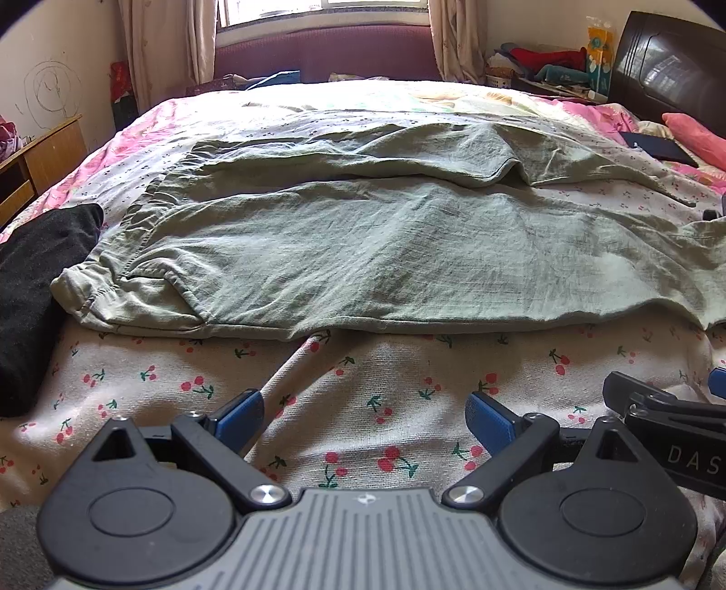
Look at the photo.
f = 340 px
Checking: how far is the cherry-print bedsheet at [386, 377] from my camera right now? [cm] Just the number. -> 16.9
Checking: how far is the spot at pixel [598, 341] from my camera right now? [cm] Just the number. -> 17.1
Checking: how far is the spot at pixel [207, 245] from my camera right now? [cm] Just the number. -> 23.4
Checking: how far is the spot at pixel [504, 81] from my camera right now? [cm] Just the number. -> 153.9
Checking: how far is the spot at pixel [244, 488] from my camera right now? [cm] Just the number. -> 6.3
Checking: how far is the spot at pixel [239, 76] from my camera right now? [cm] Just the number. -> 148.9
